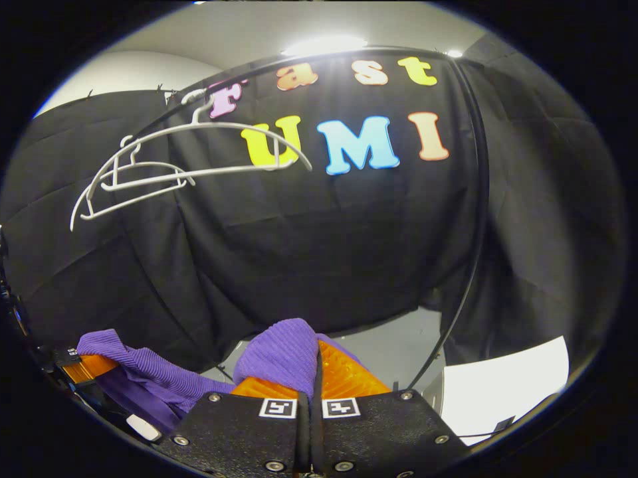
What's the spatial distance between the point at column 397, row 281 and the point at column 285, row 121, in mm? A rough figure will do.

1166 millimeters.

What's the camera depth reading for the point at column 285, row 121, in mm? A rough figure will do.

916 millimeters.

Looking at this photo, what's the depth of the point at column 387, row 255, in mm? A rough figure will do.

1094 millimeters.

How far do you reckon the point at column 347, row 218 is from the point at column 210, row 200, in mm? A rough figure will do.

739 millimeters.

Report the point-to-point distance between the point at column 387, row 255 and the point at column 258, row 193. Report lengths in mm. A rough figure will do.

764 millimeters.

